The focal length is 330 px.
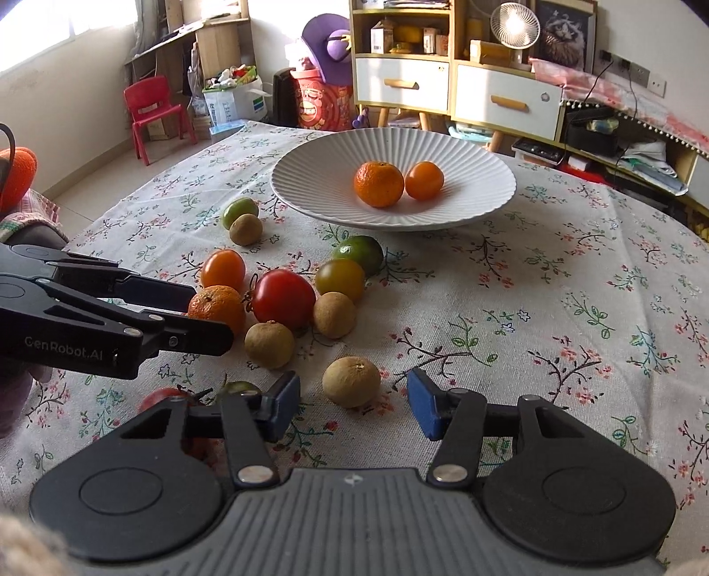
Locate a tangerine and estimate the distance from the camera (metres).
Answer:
(217, 306), 0.178 metres

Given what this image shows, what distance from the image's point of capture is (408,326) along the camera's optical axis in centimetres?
18.9

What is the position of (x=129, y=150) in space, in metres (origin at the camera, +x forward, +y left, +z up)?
(1.781, 1.588, 1.080)

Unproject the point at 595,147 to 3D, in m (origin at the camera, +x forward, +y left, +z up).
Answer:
(0.760, -0.788, 0.497)

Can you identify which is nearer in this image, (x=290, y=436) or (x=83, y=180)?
(x=290, y=436)

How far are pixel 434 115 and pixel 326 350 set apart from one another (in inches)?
46.54

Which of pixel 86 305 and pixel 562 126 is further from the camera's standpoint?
pixel 562 126

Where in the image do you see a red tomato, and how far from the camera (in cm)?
(283, 297), 18.0 cm

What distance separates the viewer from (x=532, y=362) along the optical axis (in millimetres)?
163

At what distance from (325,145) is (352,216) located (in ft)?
0.393

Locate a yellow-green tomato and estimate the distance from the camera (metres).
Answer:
(340,279), 0.195 metres

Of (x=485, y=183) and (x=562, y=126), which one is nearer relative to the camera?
(x=485, y=183)

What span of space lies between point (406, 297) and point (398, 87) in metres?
1.114

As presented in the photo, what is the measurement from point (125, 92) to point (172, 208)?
6.031 ft

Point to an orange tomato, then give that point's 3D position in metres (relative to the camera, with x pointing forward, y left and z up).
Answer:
(223, 270), at (0.208, 0.085, 0.021)

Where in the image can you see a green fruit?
(239, 387)

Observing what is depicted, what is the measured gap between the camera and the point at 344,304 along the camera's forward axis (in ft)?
0.590

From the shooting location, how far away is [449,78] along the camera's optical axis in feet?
2.898

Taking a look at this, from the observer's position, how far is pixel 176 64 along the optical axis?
1.450 m

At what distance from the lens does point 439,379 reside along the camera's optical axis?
16.1 centimetres

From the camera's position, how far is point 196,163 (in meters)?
0.417

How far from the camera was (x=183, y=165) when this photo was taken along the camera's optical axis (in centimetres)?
41.8

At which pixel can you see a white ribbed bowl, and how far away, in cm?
[478, 177], 26.7 cm
